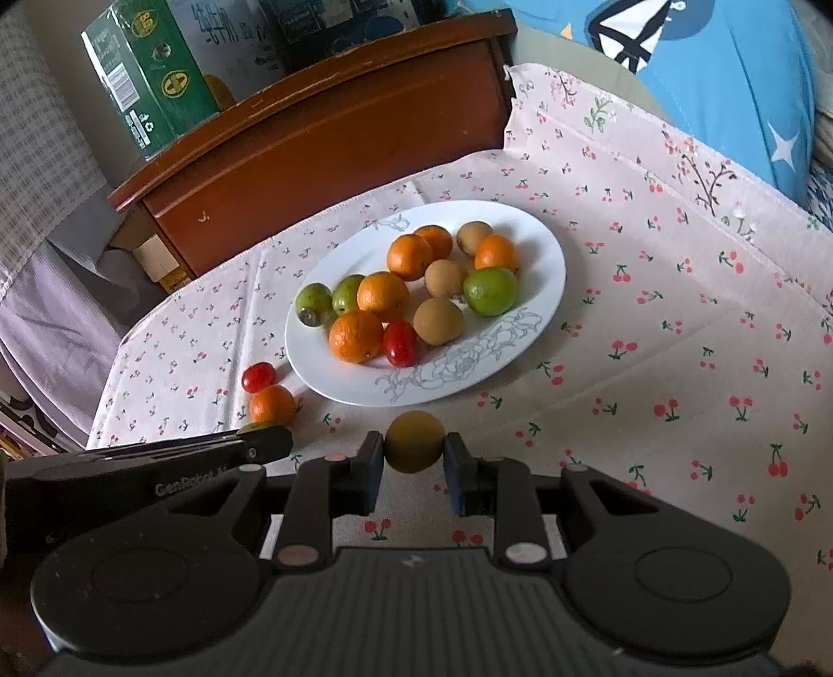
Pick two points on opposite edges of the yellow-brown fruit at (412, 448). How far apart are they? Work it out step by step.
Physical size ~ 2.3 cm
Edges: (407, 474), (420, 411)
Size in pixels = sqrt((420 - 407)**2 + (474 - 411)**2) = 64 px
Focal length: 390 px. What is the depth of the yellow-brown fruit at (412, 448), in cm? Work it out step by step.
Depth = focal length * physical size / size in pixels = 390 * 2.3 / 64 = 14.0 cm
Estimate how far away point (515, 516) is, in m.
0.069
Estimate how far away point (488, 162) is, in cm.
37.2
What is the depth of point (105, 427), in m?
0.312
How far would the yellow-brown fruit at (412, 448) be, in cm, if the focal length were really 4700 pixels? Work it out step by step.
Depth = focal length * physical size / size in pixels = 4700 * 2.3 / 64 = 168.9 cm
